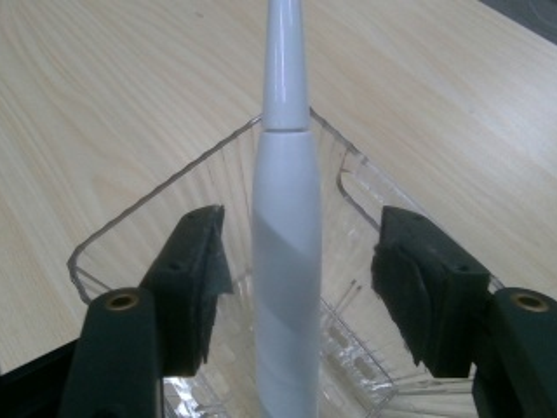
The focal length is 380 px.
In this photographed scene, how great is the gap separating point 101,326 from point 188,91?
0.253 meters

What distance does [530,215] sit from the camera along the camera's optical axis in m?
0.244

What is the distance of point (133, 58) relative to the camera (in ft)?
0.984

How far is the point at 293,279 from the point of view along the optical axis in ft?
0.312

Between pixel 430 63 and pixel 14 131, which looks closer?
pixel 14 131

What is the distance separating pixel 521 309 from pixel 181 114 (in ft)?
0.826

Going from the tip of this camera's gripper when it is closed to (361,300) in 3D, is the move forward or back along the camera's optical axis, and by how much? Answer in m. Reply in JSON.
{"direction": "forward", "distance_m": 0.095}

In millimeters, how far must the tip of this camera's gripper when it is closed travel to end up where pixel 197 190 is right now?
40

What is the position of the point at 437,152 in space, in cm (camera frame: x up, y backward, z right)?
(3.9, -26.4, 11.0)

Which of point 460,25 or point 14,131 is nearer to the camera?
point 14,131

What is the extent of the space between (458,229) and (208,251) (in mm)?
202

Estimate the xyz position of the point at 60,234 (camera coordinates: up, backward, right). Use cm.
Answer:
(-1.6, -22.7, -13.5)

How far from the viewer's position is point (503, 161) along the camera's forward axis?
0.862ft

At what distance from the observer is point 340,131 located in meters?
0.270

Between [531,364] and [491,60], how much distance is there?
1.055ft

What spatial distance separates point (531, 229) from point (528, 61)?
0.507ft

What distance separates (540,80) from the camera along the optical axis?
0.983ft

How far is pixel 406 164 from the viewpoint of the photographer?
259 mm

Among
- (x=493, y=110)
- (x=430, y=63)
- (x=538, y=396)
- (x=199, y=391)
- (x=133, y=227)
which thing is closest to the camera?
(x=538, y=396)

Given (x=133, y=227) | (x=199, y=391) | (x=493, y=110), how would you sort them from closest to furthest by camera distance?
(x=199, y=391) → (x=133, y=227) → (x=493, y=110)

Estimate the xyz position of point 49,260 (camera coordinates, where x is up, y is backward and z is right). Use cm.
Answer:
(-3.1, -21.9, -13.6)

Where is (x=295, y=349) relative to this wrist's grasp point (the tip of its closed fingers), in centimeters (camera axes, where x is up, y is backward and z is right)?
(-3.1, 1.0, -0.1)

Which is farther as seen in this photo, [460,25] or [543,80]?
[460,25]

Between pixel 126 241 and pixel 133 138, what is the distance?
0.266 ft

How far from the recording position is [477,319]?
7.2 centimetres

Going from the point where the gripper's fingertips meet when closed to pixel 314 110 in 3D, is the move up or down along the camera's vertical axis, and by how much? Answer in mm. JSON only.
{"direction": "up", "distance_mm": 78}

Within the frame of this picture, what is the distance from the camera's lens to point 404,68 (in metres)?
0.302
